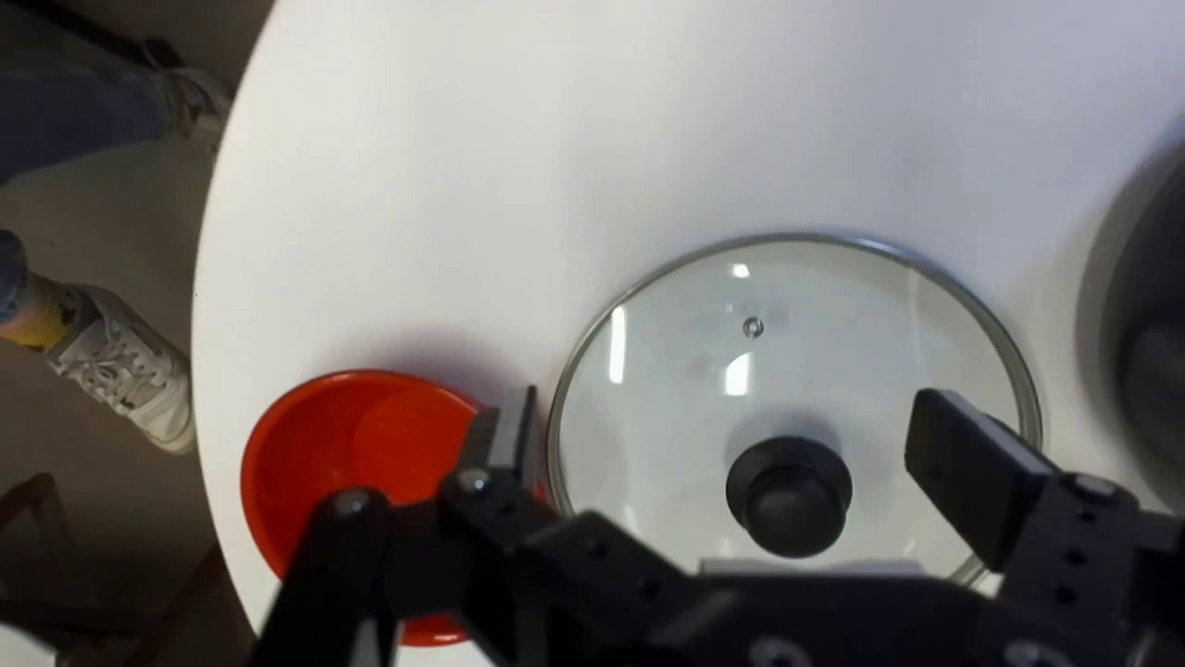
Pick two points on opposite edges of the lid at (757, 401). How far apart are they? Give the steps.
Actual span ≈ 24.6 cm
Opposite edges: (557, 392), (1039, 415)
Span in pixels = √((1039 − 557)² + (415 − 392)²) = 483 px
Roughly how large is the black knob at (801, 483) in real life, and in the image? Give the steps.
Actual span ≈ 5.6 cm
Opposite edges: (751, 535), (833, 452)
Span in pixels = √((833 − 751)² + (535 − 452)²) = 117 px
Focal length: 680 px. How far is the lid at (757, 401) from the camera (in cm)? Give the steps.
Distance = focal length × actual span ÷ span in pixels = 680 × 24.6 ÷ 483 = 34.6 cm
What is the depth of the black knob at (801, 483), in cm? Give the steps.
Distance = focal length × actual span ÷ span in pixels = 680 × 5.6 ÷ 117 = 32.5 cm
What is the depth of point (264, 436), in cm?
33.8
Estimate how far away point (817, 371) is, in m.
0.349
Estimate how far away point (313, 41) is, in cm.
32.3
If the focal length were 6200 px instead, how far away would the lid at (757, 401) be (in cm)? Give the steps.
Distance = focal length × actual span ÷ span in pixels = 6200 × 24.6 ÷ 483 = 315.8 cm
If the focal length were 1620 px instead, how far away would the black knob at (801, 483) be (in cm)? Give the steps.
Distance = focal length × actual span ÷ span in pixels = 1620 × 5.6 ÷ 117 = 77.5 cm
